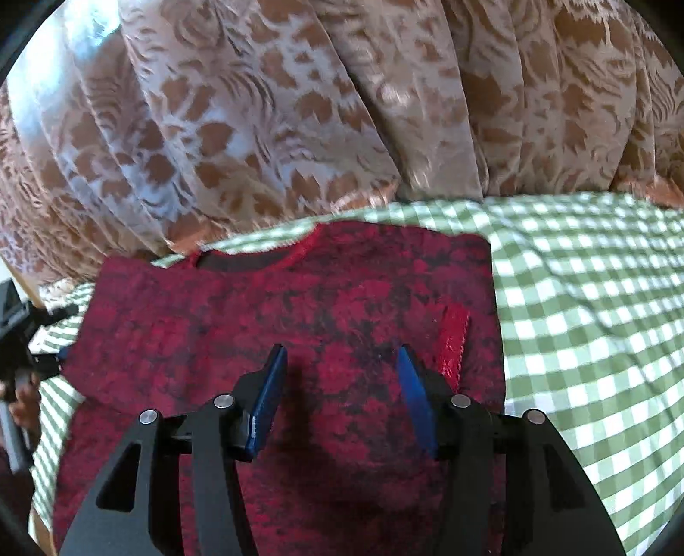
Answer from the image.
| closer: the shiny red strip located at (x=452, y=342) or the brown floral curtain located at (x=299, y=105) | shiny red strip |
| pixel (x=293, y=506) z-depth (millimetres) | 91 |
| distance camera to pixel (x=567, y=222) (millimetres) | 202 |
| pixel (x=332, y=85) depth estimate (millimetres) | 202 |
| range to pixel (x=543, y=396) (millimetres) | 121 |
